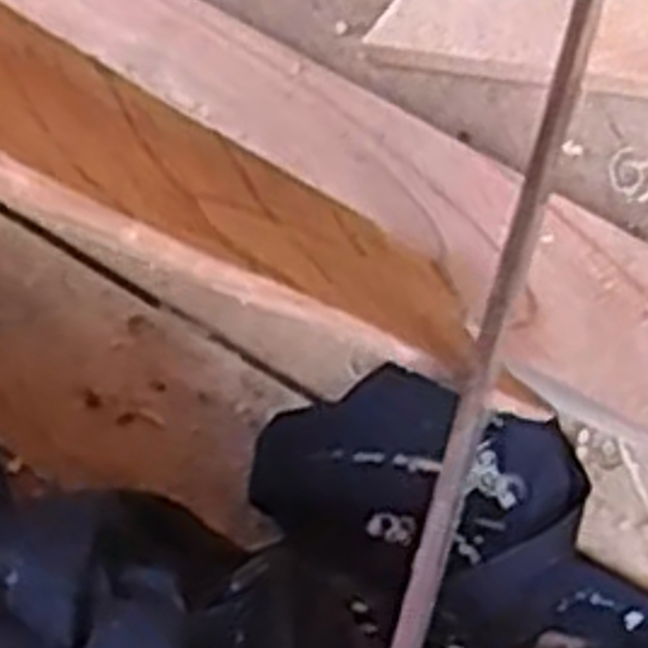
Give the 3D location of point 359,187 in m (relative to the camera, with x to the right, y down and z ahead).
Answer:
(0.012, -0.048, 0.493)

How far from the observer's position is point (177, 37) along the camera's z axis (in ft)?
1.657

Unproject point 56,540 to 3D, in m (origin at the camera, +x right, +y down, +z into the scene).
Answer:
(-0.063, 0.051, 0.344)

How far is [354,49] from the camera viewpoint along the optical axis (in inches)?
20.62

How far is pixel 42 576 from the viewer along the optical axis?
1.112ft

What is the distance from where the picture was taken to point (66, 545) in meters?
0.343

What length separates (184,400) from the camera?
0.511 m

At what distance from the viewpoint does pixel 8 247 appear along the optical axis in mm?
527

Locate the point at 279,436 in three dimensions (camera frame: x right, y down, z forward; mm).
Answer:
(-15, 37, 479)

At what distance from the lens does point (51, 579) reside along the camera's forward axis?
1.111ft

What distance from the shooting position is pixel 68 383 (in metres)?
0.516

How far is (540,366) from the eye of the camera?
0.467 metres
